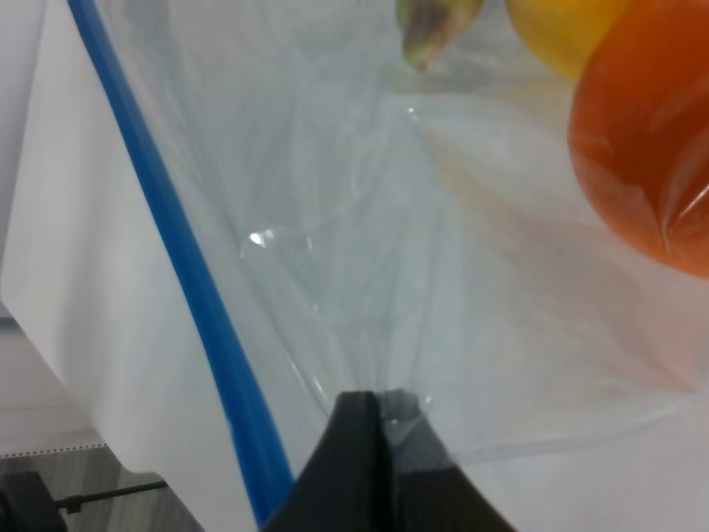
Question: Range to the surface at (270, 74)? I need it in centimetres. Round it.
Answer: 39 cm

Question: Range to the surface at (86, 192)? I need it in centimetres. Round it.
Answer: 53 cm

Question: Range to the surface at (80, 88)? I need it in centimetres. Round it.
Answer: 55 cm

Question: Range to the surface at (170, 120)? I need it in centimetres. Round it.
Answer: 44 cm

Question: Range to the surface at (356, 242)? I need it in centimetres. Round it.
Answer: 33 cm

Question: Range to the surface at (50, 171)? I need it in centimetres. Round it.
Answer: 58 cm

